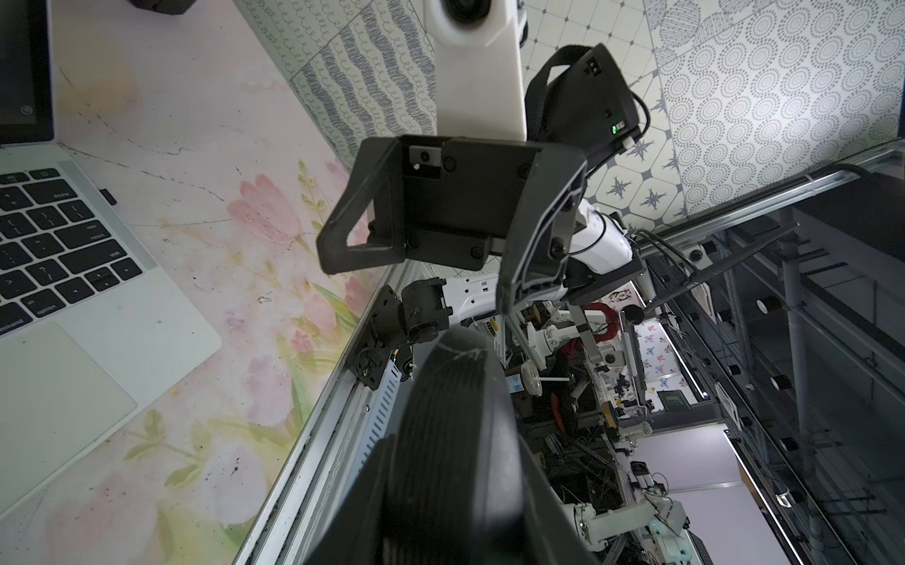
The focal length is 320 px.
* **the laptop forward separation from the fingertips along the gripper's axis (m):** 0.150
* **the keyboard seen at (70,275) distance from viewpoint (m):** 0.255
* **the keyboard left or right of hand:** left
* **lateral move to align with the laptop (m):** left 0.281
